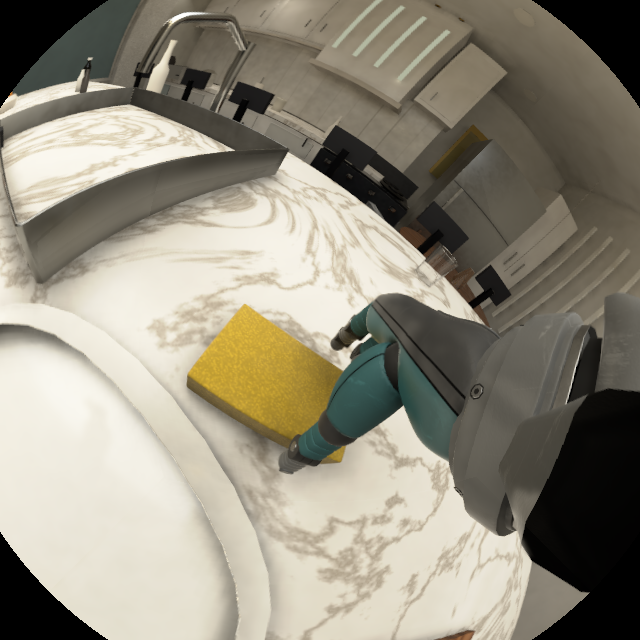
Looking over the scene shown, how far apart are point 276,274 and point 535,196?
2501 mm

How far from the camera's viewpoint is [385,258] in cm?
48.9

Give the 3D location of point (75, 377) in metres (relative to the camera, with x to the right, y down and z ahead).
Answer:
(-0.175, 0.041, 0.095)

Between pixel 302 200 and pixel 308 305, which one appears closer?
pixel 308 305

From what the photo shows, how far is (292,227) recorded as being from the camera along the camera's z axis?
1.155 feet

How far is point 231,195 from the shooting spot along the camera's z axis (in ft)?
1.036

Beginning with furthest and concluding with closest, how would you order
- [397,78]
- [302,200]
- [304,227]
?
[397,78] → [302,200] → [304,227]

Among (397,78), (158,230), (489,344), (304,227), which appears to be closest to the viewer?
(489,344)

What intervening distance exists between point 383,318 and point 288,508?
0.524ft

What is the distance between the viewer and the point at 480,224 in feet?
5.462

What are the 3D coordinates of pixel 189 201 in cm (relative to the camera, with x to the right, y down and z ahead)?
(-18.2, -16.6, 25.8)

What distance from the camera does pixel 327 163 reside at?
1.502 meters

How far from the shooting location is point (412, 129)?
167.9 centimetres

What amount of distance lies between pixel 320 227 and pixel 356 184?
4.897ft

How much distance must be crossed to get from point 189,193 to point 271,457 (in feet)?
1.082

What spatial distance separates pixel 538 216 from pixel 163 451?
8.915 feet

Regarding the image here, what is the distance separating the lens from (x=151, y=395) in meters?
0.120

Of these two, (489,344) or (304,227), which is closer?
(489,344)

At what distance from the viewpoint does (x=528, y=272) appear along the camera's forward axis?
1822 mm

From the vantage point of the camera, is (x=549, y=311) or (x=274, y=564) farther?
(x=549, y=311)

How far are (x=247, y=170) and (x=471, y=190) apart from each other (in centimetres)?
207.9

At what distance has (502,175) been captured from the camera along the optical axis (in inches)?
50.98

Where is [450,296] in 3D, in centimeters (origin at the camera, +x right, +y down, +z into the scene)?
(40.8, -7.3, 64.2)
